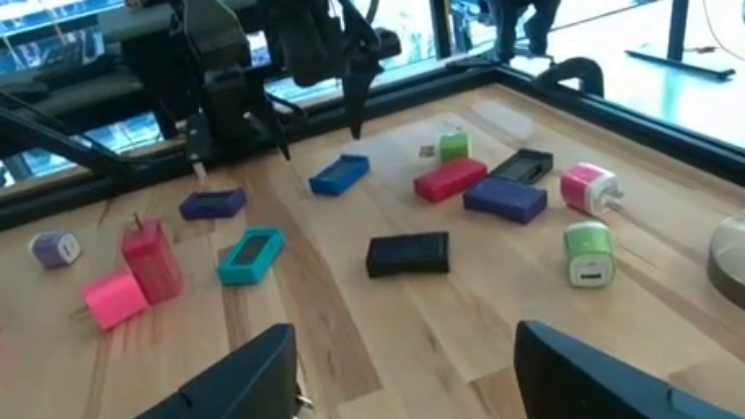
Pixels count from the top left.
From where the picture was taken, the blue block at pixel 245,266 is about 429 mm away.
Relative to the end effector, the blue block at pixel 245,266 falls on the left.
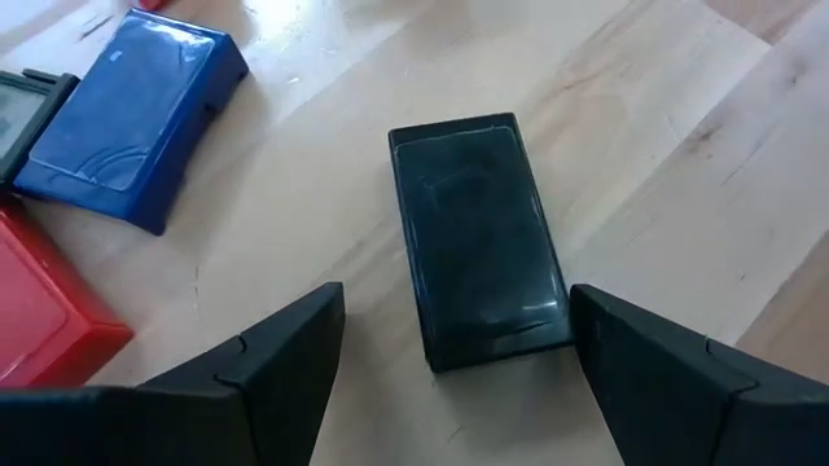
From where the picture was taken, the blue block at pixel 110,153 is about 106 mm away.
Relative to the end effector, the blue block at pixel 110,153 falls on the left.
